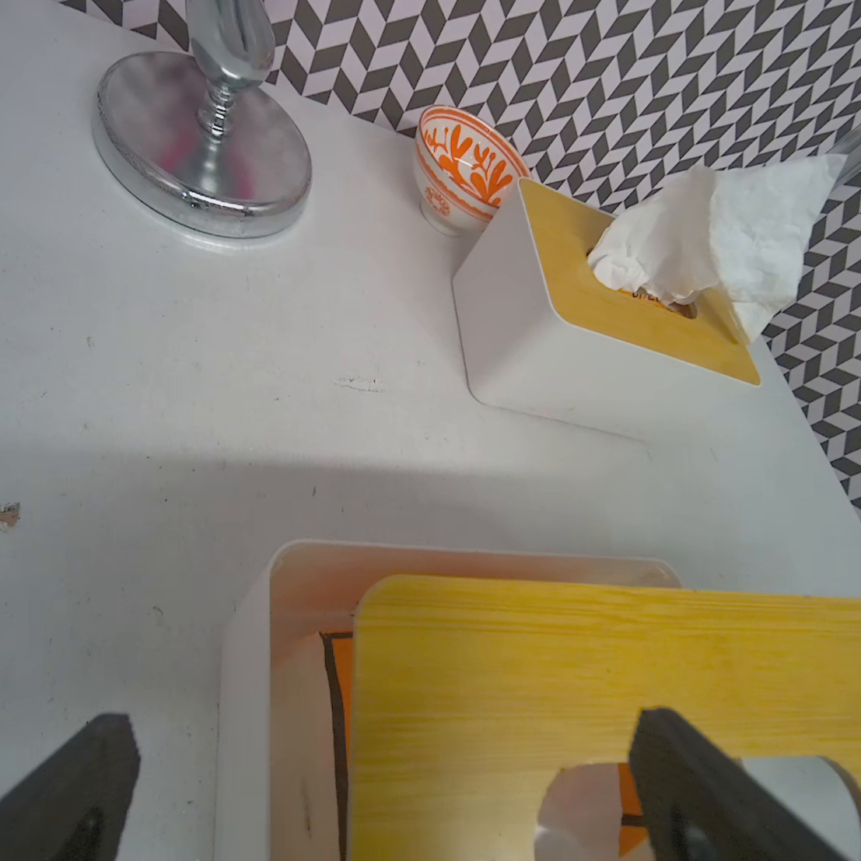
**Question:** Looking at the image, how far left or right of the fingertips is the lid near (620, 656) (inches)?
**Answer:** Approximately 3.1 in to the right.

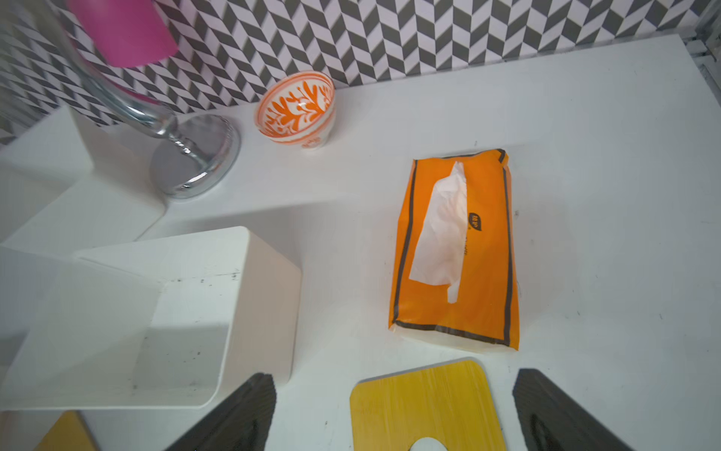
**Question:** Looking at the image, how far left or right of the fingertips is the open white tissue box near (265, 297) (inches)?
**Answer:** Approximately 4.0 in to the left.

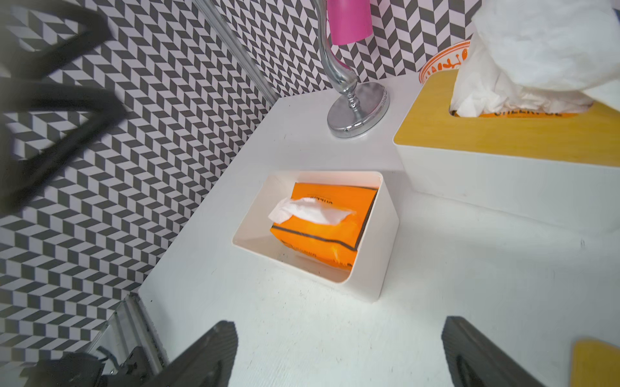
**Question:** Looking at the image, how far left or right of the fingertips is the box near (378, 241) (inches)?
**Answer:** Approximately 2.5 in to the right.

